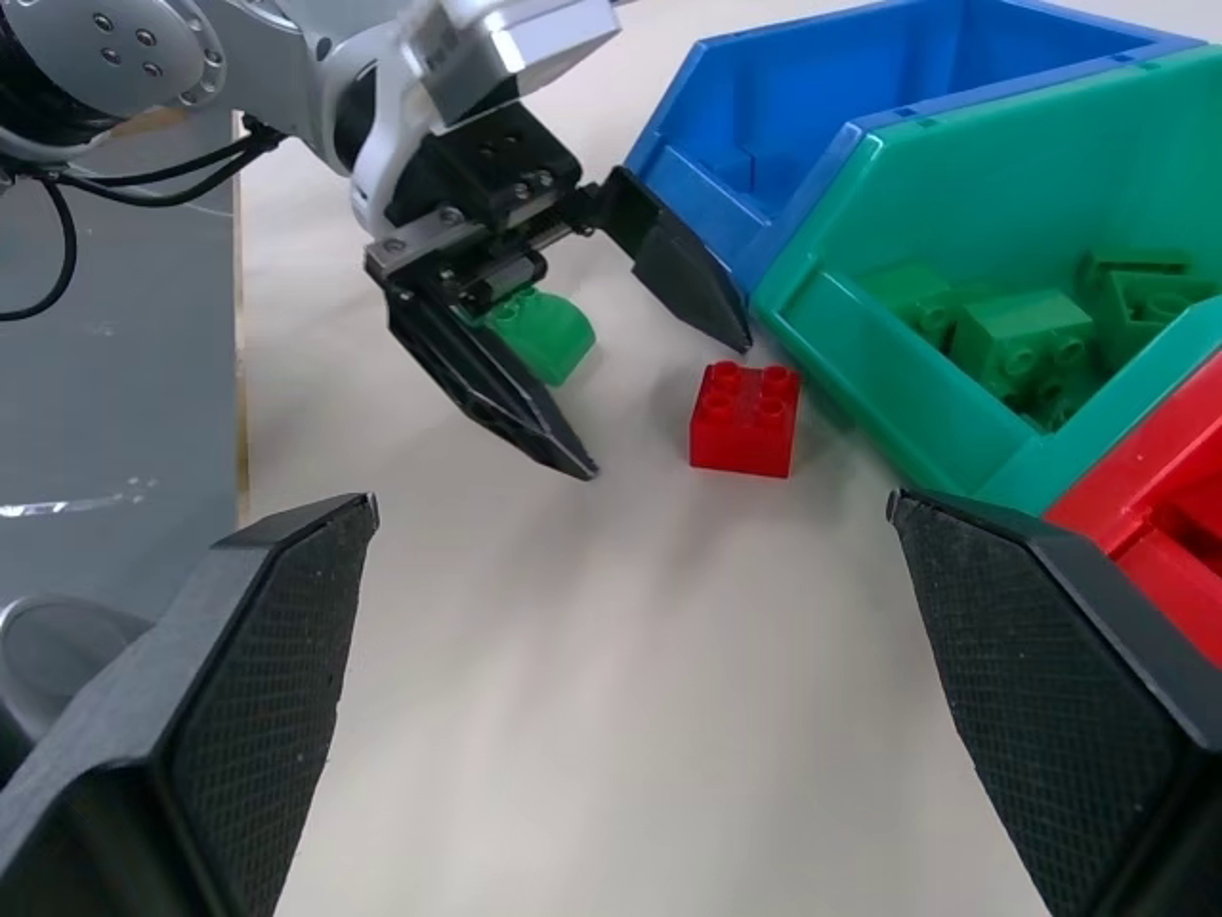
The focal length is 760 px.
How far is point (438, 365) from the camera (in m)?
0.220
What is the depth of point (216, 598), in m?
0.068
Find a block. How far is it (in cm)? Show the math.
Location: (745, 419)
Edge pixels: (737, 472), (750, 370)
Size in the image = sqrt((750 - 737)^2 + (472 - 370)^2) = 103 px
Physical size: about 3.4 cm
Depth = focal length * physical size / size in the image = 760 * 3.4 / 103 = 25.1 cm
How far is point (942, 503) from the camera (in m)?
0.092
